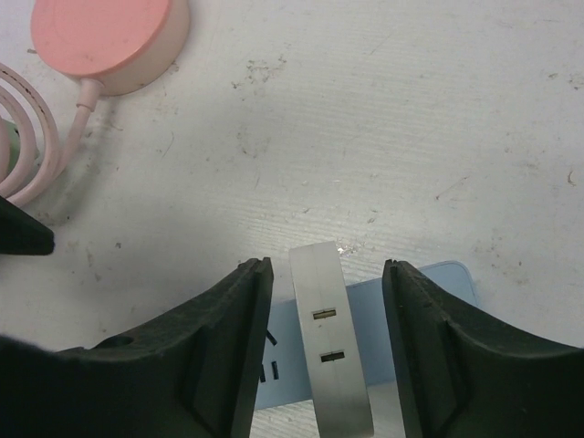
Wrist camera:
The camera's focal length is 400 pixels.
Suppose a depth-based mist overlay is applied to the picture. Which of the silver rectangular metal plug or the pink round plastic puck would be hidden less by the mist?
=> The silver rectangular metal plug.
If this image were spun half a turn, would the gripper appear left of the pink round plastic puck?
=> Yes.
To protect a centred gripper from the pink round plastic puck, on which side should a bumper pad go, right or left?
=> Left.
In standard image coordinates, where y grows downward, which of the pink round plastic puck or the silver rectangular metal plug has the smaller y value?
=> The pink round plastic puck.
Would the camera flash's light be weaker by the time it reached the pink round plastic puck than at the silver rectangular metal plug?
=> Yes.
